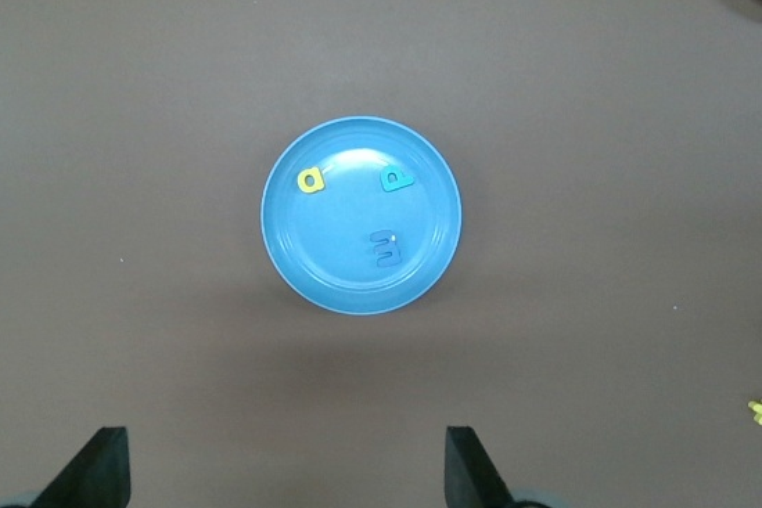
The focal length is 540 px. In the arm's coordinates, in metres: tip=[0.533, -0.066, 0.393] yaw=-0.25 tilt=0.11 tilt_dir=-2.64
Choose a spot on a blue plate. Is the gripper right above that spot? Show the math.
Blue plate: pixel (360, 212)
Spot straight below the gripper: (343, 234)
Gap right in the image ≈ 0.018 m
Gap up in the image ≈ 0.022 m
Image right, in the arm's axes = (cos(yaw), sin(yaw)) = (cos(-0.25), sin(-0.25)) = (0.969, -0.247)
Image up, in the arm's axes = (-sin(yaw), cos(yaw)) = (0.247, 0.969)
Move = gap right × image right + gap up × image up = 0.018 × (0.969, -0.247) + 0.022 × (0.247, 0.969) = (0.023, 0.017) m
New position = tip + move = (0.533, -0.066) + (0.023, 0.017) = (0.556, -0.049) m
Length of the move = √(0.023² + 0.017²) = 0.029 m
Lined up (within 0.02 m)? 0.029 ≥ 0.02, so no
